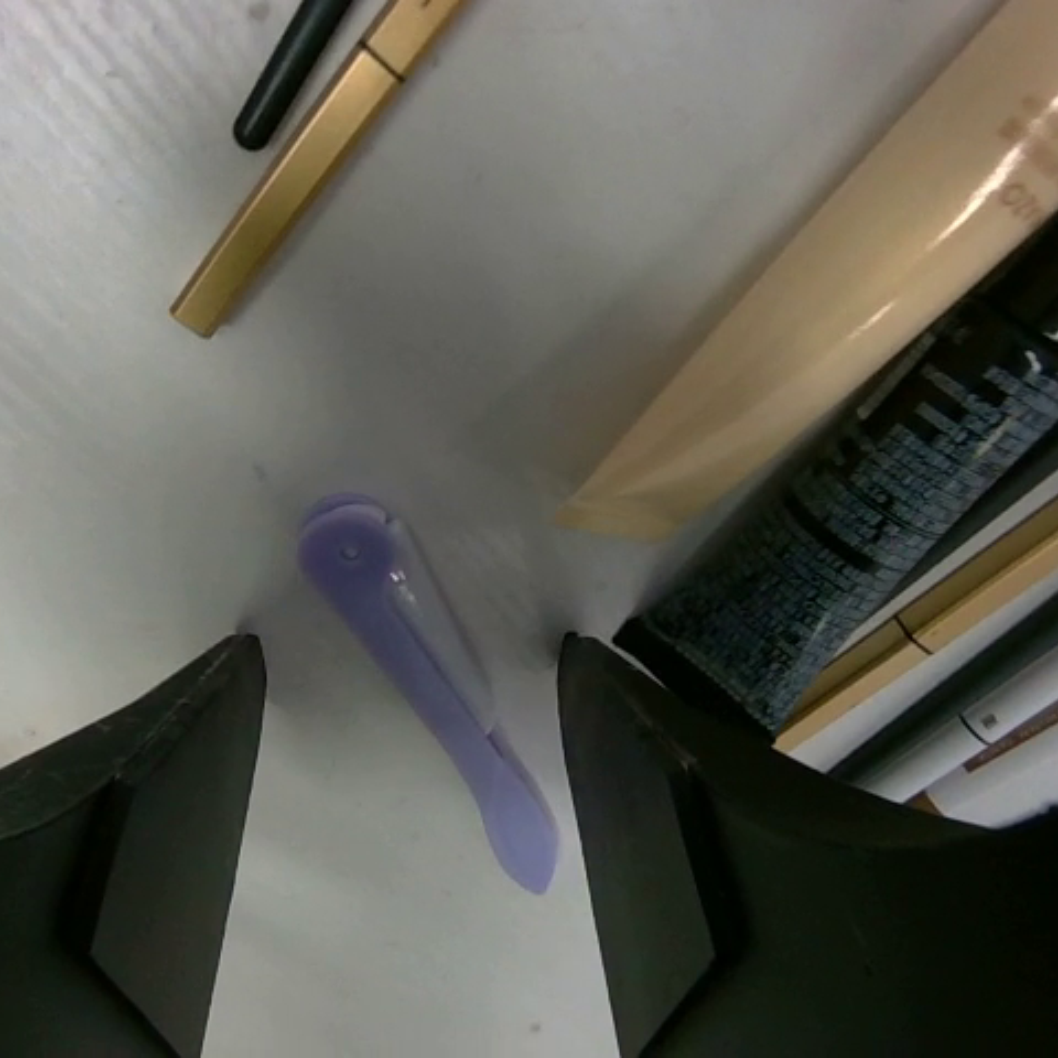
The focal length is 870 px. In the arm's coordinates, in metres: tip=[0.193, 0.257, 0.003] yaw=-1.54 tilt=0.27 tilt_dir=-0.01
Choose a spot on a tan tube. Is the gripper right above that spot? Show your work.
Tan tube: pixel (856, 287)
Going straight down, the gripper lands at: (406, 646)
Offset right in the image ≈ 0.053 m
Offset up in the image ≈ 0.066 m
Image right, in the arm's axes = (cos(yaw), sin(yaw)) = (cos(-1.54), sin(-1.54)) = (0.031, -1.000)
Image up, in the arm's axes = (-sin(yaw), cos(yaw)) = (1.000, 0.031)
Move = offset right × image right + offset up × image up = 0.053 × (0.031, -1.000) + 0.066 × (1.000, 0.031) = (0.068, -0.051) m
Goal = tip + move = (0.193, 0.257) + (0.068, -0.051) = (0.261, 0.206) m
Distance to move = √(0.068² + (-0.051)²) = 0.085 m
Lined up (within 0.02 m)? 0.085 ≥ 0.02, so no
